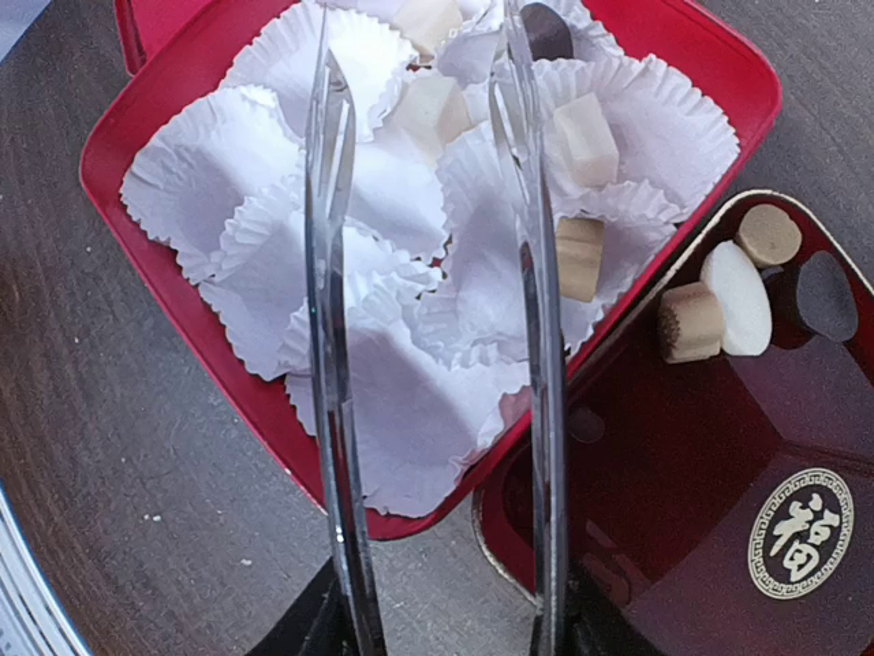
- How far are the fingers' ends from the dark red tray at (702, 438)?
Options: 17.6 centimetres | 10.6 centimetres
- 10.6 centimetres
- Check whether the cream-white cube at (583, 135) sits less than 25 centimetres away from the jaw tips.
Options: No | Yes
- Yes
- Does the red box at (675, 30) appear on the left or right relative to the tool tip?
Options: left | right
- right
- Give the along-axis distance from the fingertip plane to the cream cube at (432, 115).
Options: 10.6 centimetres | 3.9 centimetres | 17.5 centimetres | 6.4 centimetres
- 10.6 centimetres
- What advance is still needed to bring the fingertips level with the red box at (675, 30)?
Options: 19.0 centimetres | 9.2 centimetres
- 9.2 centimetres
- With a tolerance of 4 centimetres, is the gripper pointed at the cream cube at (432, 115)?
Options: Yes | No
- No
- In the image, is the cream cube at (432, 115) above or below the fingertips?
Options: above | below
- above
